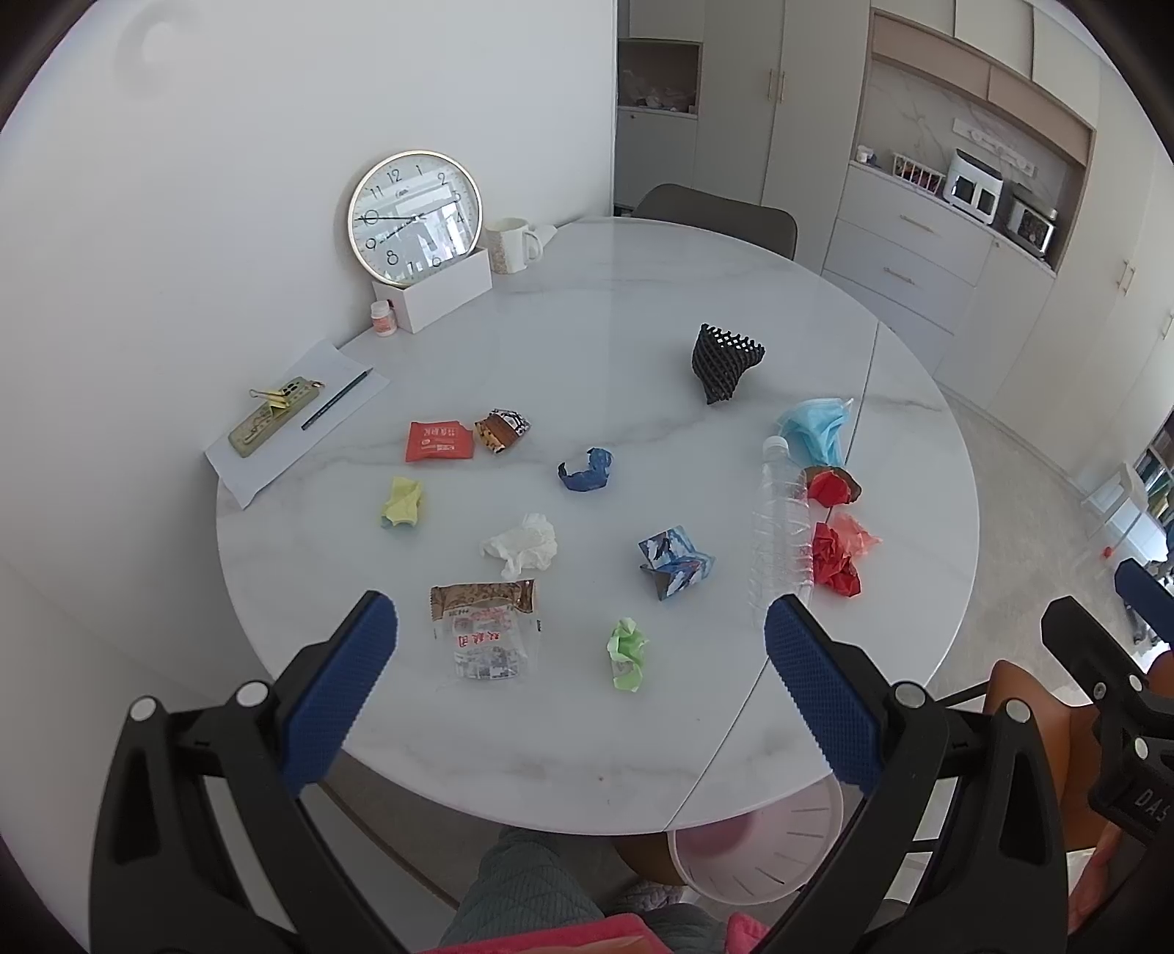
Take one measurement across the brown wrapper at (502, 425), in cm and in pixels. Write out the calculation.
True size ≈ 5.9 cm
Opposite edges: (483, 445), (516, 412)
Size in pixels = √((516 − 483)² + (445 − 412)²) = 47 px
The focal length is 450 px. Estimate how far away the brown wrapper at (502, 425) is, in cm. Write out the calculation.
Distance = focal length × true size ÷ size in pixels = 450 × 5.9 ÷ 47 = 56.5 cm
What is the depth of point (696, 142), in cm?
181.0
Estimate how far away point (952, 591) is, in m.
0.401
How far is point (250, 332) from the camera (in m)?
0.542
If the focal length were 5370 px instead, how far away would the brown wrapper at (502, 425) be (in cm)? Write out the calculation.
Distance = focal length × true size ÷ size in pixels = 5370 × 5.9 ÷ 47 = 674.1 cm
